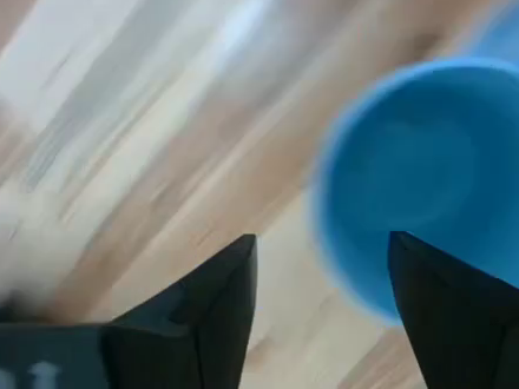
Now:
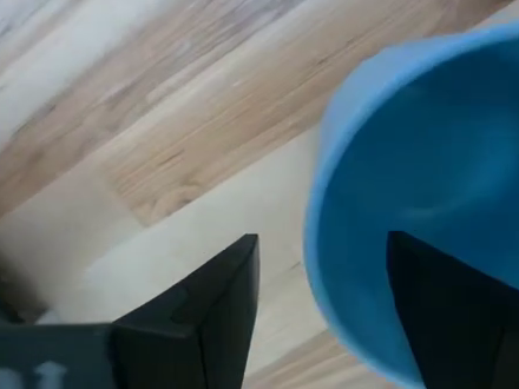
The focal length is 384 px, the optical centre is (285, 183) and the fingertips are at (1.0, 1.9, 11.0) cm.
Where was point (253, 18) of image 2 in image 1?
[249, 116]
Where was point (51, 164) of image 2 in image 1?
[119, 259]
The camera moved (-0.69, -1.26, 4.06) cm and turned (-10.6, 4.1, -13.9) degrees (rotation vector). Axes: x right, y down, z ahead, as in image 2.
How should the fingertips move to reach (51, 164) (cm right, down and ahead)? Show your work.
In image 1: (119, 259)
Lens distortion: small
With the camera's turn undone = (119, 259) rotated by (10.6, -4.1, 13.9) degrees = (82, 143)
Parallax in x = 82 - 51 = 31 px
Pixels from centre = 82 - 285 = -203 px
Depth = (focal length * move right - pixels from centre * move ahead) / parallax = (384 * (-0.69) - (-203) * 4.06) / 31 = (-264.96 - (-824.18)) / 31 = 559.22 / 31 = 18.0 cm
Right of the camera = (x - centre x) * depth / focal length = (51 - 285) * 18.0 / 384 = -11.0 cm
Down from the camera = (y - centre y) * depth / focal length = (164 - 183) * 18.0 / 384 = -0.9 cm
Offset = (right, down, depth) - fingertips = (-11.0, -0.9, 18.0) - (1.0, 1.9, 11.0) = (-12.0, -2.8, 7.0) cm
Between the fingers? no
